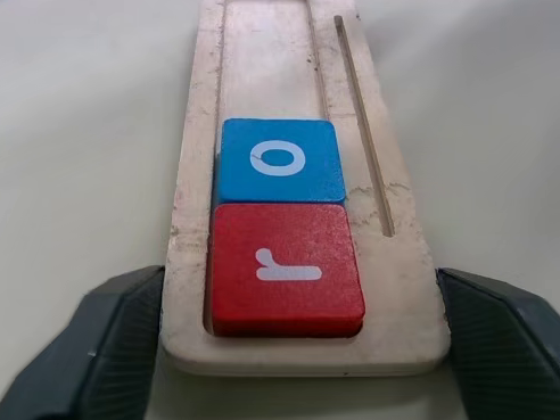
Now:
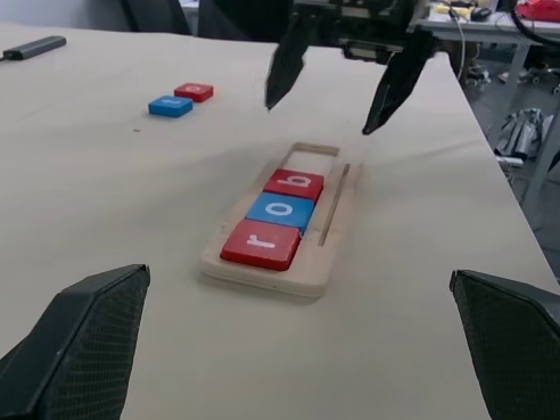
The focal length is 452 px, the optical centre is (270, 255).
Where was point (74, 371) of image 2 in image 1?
on the gripper
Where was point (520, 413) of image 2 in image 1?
on the gripper
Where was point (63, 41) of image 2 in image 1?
out of view
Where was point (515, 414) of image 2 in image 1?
on the gripper
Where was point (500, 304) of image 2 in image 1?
on the gripper
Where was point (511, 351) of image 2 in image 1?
on the gripper
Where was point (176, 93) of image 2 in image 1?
out of view
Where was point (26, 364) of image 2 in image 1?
on the gripper
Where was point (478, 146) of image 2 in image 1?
out of view
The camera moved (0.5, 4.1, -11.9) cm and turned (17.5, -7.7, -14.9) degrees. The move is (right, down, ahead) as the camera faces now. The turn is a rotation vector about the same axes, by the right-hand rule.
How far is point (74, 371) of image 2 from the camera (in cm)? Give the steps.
Match in image 1: it moves with the camera, so can't triangulate
Depth by eye ≈ 6.5 cm
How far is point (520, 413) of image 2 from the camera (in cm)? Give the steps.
Match in image 1: it moves with the camera, so can't triangulate
Depth by eye ≈ 7.6 cm
